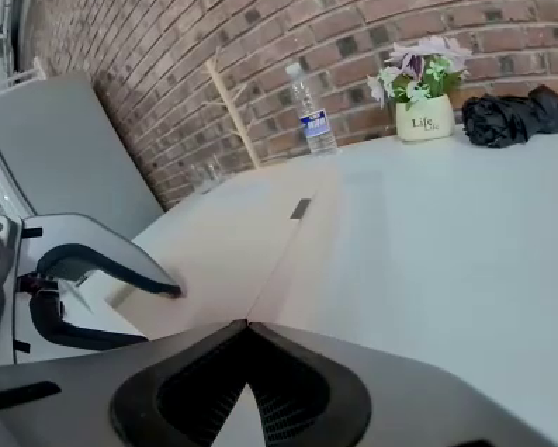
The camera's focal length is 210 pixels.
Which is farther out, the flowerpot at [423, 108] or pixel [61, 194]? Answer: pixel [61, 194]
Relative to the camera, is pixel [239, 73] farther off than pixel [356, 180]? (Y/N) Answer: Y
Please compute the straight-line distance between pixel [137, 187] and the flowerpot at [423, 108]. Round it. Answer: roughly 108 centimetres
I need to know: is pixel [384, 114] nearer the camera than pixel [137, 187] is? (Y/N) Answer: Y
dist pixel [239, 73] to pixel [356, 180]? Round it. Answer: roughly 46 centimetres
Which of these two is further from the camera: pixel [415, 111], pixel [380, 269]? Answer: pixel [415, 111]
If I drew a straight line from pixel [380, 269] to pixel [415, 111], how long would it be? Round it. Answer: roughly 35 centimetres
